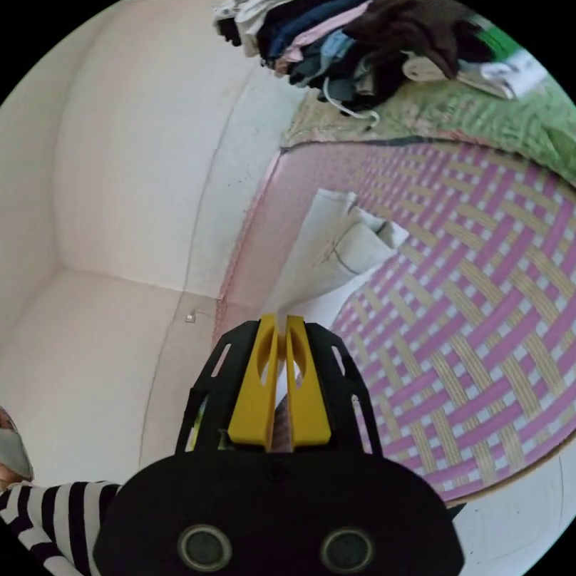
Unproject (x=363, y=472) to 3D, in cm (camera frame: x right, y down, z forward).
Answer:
(2.1, 4.8, 3.6)

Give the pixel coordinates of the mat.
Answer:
(485,309)

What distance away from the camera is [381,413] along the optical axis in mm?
187

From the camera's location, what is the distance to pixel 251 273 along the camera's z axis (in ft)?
3.410

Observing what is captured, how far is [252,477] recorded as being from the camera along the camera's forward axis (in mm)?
36

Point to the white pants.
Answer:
[331, 247]

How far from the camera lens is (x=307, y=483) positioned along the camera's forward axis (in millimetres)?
35

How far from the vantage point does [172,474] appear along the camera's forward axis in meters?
0.033

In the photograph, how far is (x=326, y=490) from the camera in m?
0.033

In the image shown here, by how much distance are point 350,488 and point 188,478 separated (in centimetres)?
4.3

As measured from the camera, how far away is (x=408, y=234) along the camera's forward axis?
0.233 m

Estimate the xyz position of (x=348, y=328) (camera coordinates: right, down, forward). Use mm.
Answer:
(92, 60, 287)

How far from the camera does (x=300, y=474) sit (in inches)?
1.46

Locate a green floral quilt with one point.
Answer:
(513, 116)
